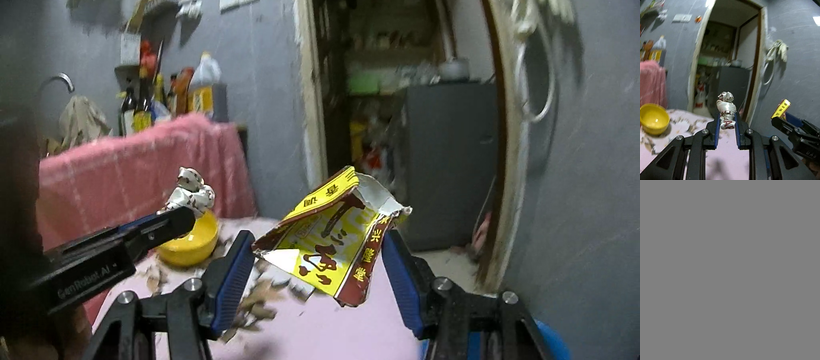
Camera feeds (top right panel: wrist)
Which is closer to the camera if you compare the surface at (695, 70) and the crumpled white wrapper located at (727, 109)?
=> crumpled white wrapper located at (727, 109)
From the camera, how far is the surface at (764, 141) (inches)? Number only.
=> 2.6
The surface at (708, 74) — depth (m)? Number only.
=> 1.619
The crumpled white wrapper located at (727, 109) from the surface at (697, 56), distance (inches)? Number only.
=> 27.3
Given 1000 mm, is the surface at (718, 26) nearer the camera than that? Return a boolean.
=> False
